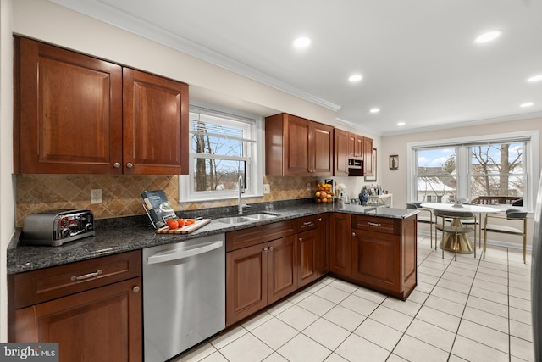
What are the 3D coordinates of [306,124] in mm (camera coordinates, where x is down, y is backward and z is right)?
(-775, -3279, 480)

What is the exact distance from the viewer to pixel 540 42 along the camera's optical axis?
2.07m

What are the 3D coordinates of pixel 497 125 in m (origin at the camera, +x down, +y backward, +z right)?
(-1.05, -4.58, 4.32)

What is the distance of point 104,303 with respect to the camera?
4.65 ft

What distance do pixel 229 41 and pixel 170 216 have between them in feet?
5.24

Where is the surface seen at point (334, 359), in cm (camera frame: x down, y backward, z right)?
(133, -179, 48)

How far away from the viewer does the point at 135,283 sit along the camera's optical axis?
1.52m

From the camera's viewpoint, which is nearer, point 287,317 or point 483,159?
point 287,317

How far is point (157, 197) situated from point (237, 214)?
3.23ft

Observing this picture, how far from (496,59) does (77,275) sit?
385 centimetres

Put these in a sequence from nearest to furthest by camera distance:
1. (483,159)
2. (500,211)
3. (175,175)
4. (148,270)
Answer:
(148,270) < (175,175) < (500,211) < (483,159)

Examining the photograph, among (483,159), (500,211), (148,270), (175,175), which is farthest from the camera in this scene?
(483,159)

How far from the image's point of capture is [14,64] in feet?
4.63

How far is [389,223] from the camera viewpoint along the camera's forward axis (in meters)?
2.61

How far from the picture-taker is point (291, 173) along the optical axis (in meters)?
3.09

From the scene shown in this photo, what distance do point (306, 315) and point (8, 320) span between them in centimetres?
210

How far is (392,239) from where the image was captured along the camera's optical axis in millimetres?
2592

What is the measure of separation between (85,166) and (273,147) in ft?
6.53

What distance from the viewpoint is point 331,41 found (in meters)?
2.10

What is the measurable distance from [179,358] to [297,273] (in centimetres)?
137

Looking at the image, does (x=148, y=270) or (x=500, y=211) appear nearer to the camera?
(x=148, y=270)

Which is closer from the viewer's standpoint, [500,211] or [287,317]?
[287,317]

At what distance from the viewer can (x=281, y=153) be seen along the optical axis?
3.00 meters
